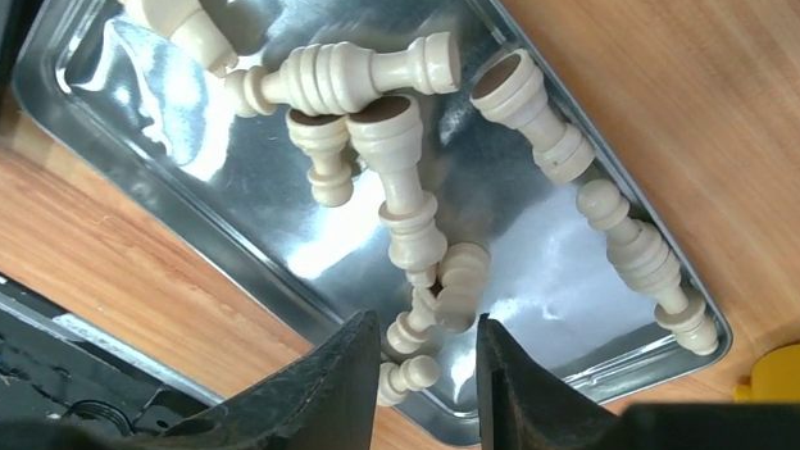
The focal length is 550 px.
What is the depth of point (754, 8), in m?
0.119
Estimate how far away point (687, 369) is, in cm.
17.4
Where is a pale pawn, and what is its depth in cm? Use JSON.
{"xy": [510, 101], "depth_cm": 12.3}
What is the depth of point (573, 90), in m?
0.136
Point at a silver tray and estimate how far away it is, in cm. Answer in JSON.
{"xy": [110, 87], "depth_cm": 15.5}
